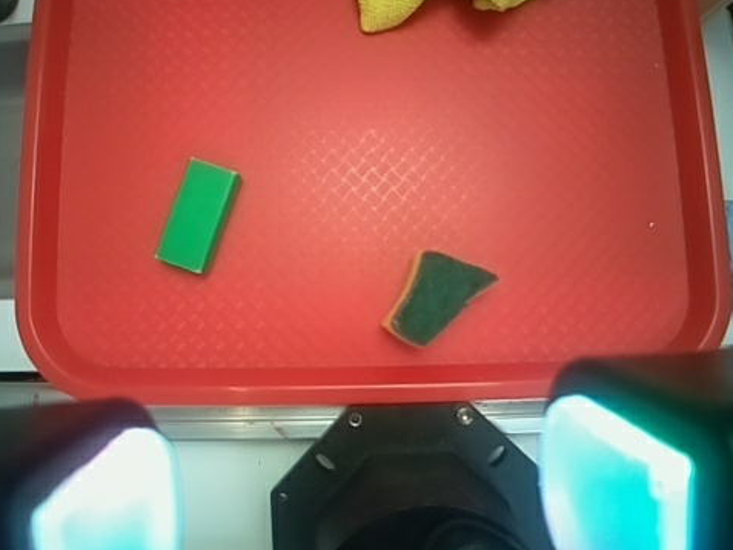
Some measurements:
Between the tray at pixel column 358, row 378 and the green block at pixel column 197, row 214, how far is it?
Answer: About 5.1 inches.
What's the z-distance of the sponge at pixel column 437, row 297 from the camera?
Answer: It's about 10.7 inches away.
Straight-line distance, point column 69, row 99 to the sponge at pixel column 437, row 297?
Answer: Estimated: 10.1 inches.
The green block at pixel column 197, row 214 — depth?
Answer: About 11.3 inches.
Find the distance between point column 427, row 214 and the camera.
Answer: 11.8 inches, roughly.
